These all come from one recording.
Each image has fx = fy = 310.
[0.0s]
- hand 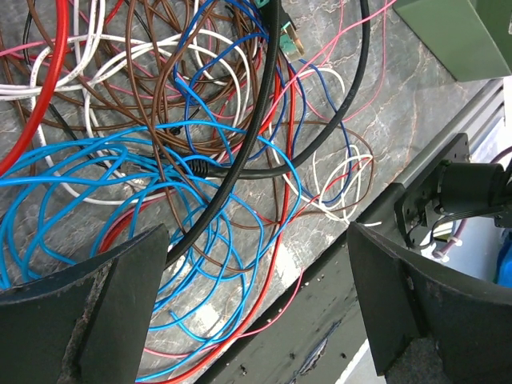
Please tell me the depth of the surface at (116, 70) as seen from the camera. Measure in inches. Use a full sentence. The distance between the camera and the surface at (116, 70) comes out to 5.6 inches.
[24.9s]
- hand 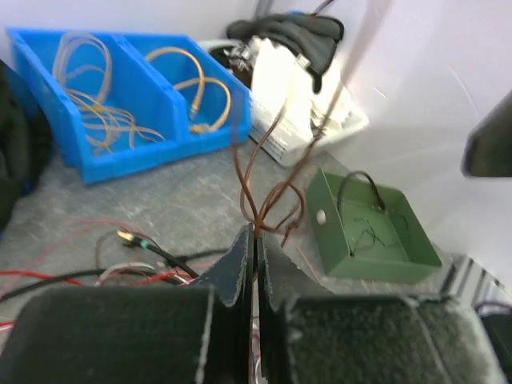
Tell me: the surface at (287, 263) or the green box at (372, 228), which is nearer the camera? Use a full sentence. Between the surface at (287, 263) and the green box at (372, 228), the one closer to the camera is the surface at (287, 263).
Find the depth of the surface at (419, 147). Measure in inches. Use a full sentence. The surface at (419, 147) sits 25.8 inches from the camera.
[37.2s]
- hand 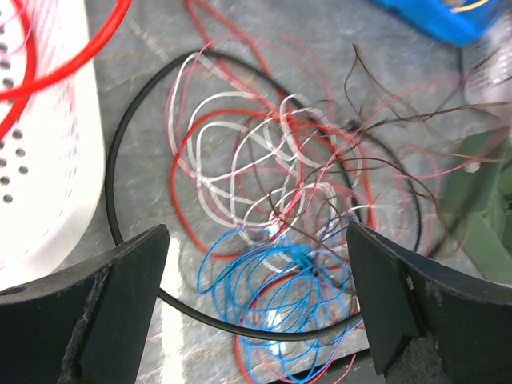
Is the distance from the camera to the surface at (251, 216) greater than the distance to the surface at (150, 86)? yes
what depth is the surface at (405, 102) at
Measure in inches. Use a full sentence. In camera coordinates, the surface at (405, 102) has a depth of 18.4 inches.
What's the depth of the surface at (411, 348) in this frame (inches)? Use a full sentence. The surface at (411, 348) appears at a camera distance of 3.4 inches.
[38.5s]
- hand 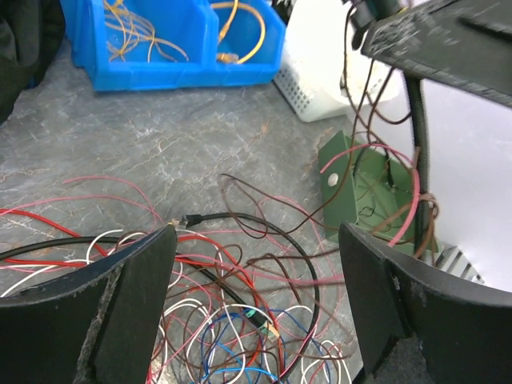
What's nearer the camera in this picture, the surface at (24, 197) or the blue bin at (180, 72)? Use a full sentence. Out of the surface at (24, 197) and the blue bin at (180, 72), closest to the camera is the surface at (24, 197).
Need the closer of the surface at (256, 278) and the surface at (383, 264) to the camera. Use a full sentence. Comparing the surface at (256, 278) with the surface at (383, 264), the nearer to the camera is the surface at (383, 264).
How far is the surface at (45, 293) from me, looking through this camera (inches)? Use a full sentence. The camera sees the surface at (45, 293) at a depth of 2.9 inches.
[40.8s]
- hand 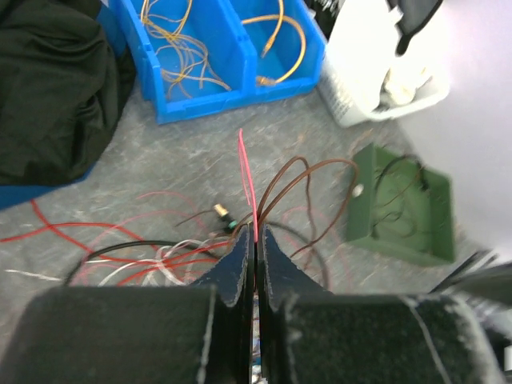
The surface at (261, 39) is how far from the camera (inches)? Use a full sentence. In camera coordinates, the surface at (261, 39) has a depth of 24.4 inches.
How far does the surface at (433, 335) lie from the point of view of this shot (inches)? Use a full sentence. The z-distance from the camera to the surface at (433, 335) is 1.2 inches.
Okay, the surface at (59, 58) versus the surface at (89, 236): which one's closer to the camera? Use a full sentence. Between the surface at (59, 58) and the surface at (89, 236), the one closer to the camera is the surface at (59, 58).
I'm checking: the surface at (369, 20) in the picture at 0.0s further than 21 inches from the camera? no
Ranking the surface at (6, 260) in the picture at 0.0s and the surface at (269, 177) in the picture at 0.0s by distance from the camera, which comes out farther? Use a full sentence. Between the surface at (6, 260) in the picture at 0.0s and the surface at (269, 177) in the picture at 0.0s, the more distant from the lens is the surface at (269, 177) in the picture at 0.0s.
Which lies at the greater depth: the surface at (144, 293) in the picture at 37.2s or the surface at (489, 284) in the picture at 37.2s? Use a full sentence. Depth comparison of the surface at (144, 293) in the picture at 37.2s and the surface at (489, 284) in the picture at 37.2s: the farther is the surface at (144, 293) in the picture at 37.2s.
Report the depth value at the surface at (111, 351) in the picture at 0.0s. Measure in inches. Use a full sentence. The camera sees the surface at (111, 351) in the picture at 0.0s at a depth of 3.7 inches.
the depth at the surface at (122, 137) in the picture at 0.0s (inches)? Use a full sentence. The distance between the lens and the surface at (122, 137) in the picture at 0.0s is 5.6 inches.
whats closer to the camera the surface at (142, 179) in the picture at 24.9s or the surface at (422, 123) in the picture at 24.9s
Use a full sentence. The surface at (142, 179) in the picture at 24.9s and the surface at (422, 123) in the picture at 24.9s differ in depth, and the closer of them is the surface at (142, 179) in the picture at 24.9s.
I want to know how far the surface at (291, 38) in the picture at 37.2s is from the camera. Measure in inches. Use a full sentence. Seen from the camera, the surface at (291, 38) in the picture at 37.2s lies at a depth of 14.0 inches.
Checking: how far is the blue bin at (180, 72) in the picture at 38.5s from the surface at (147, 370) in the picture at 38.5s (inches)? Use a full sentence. The blue bin at (180, 72) in the picture at 38.5s and the surface at (147, 370) in the picture at 38.5s are 15.3 inches apart.
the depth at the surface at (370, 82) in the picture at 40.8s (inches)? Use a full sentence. The surface at (370, 82) in the picture at 40.8s sits 22.8 inches from the camera.
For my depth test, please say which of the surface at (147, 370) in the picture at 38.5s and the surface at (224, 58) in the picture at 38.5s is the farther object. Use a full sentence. Depth comparison of the surface at (147, 370) in the picture at 38.5s and the surface at (224, 58) in the picture at 38.5s: the farther is the surface at (224, 58) in the picture at 38.5s.
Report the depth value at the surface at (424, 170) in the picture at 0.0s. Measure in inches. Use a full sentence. The distance between the lens and the surface at (424, 170) in the picture at 0.0s is 14.6 inches.
